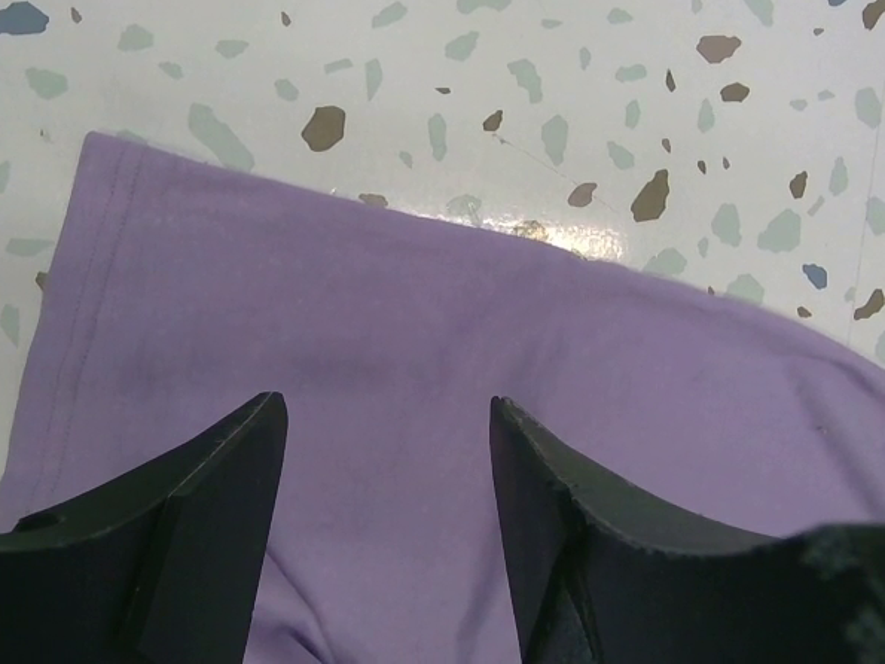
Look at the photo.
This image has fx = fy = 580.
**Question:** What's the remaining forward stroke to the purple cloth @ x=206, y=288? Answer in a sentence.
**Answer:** It's 0.072 meters.

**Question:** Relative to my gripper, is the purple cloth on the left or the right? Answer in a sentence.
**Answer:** It's left for the purple cloth.

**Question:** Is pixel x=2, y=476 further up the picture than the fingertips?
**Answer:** No.

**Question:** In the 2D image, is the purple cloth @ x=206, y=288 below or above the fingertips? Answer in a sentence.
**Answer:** In the 2D image, the purple cloth @ x=206, y=288 is above the fingertips.

